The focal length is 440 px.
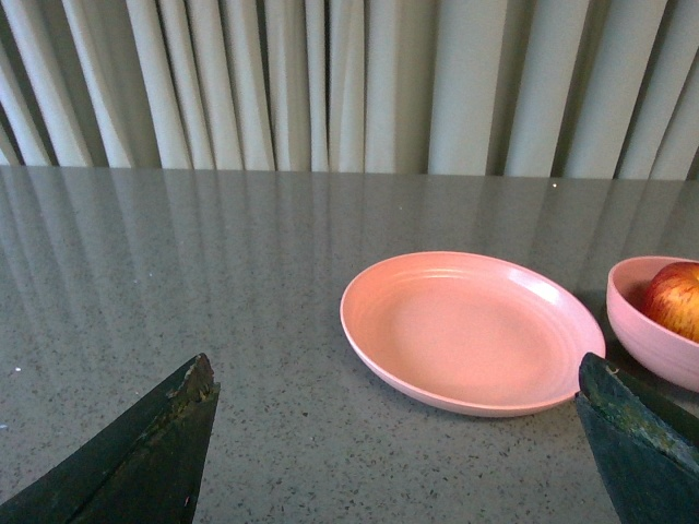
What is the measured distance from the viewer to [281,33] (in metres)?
0.615

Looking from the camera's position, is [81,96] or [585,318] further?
[81,96]

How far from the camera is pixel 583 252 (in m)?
0.496

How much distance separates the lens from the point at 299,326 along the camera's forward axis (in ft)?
1.190

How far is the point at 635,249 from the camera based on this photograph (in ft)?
1.665

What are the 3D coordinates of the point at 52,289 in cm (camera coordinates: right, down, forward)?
(-27.8, 2.0, 40.5)

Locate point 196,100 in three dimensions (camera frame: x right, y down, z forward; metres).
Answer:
(-0.238, -0.260, 0.674)

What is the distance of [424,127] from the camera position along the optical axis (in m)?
0.726

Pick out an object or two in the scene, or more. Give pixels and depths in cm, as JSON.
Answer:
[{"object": "bowl", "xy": [644, 332], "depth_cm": 28.5}, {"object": "plate", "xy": [471, 328], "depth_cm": 35.8}]

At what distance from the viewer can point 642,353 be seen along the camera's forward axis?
0.962ft

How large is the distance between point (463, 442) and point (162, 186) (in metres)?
0.583

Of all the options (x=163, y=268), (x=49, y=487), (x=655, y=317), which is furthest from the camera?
(x=163, y=268)

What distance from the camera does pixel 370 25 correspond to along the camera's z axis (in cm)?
61.3

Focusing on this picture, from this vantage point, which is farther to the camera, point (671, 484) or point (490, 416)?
point (490, 416)

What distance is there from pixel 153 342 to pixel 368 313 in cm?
17.3

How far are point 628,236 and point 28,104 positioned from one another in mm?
900

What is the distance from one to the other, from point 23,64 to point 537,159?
0.819 metres

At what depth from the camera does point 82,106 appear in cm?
69.8
